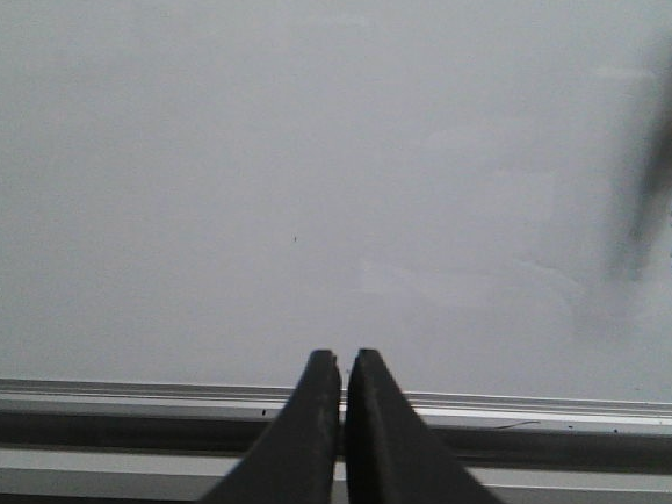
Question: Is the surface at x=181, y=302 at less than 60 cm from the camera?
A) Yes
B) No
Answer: A

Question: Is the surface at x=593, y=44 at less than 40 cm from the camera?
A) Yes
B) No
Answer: A

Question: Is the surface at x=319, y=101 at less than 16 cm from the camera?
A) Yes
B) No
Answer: B

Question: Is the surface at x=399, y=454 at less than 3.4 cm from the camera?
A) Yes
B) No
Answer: B

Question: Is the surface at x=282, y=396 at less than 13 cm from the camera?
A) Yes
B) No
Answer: B

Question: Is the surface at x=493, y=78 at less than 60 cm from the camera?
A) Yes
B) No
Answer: A

